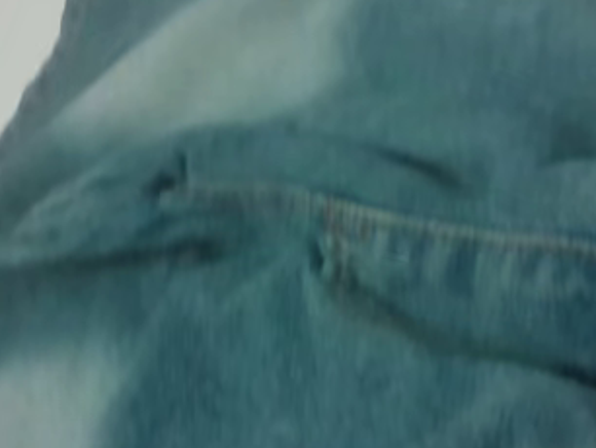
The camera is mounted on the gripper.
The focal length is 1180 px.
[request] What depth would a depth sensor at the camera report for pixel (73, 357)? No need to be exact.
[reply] Roughly 42 centimeters.
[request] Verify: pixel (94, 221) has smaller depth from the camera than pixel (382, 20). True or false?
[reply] False.
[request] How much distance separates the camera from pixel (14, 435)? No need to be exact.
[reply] Estimated at 43 centimeters.
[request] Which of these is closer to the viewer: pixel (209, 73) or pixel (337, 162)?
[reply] Pixel (337, 162) is closer.
